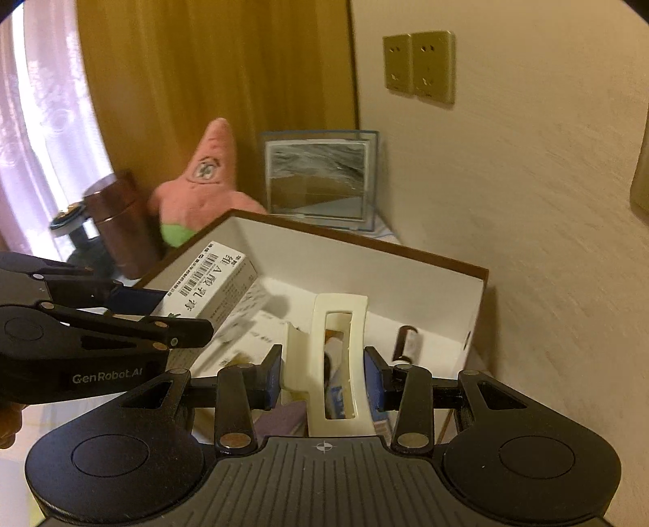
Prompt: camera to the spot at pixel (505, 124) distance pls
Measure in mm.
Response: 201mm.

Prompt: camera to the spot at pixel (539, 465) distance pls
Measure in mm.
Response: 42mm.

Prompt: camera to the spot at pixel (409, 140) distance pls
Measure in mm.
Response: 384mm.

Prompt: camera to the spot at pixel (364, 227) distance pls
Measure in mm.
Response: 506mm.

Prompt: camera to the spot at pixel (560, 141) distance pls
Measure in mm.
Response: 150mm.

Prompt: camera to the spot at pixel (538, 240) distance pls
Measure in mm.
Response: 205mm.

